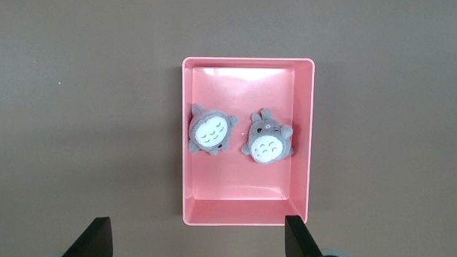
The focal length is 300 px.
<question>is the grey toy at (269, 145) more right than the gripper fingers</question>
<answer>yes</answer>
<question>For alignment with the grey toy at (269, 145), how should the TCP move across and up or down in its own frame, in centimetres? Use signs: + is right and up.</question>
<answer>[11.7, -5.0]</answer>
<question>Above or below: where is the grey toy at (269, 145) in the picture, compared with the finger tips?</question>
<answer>above</answer>
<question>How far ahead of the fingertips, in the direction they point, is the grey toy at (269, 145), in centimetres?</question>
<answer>41.3</answer>
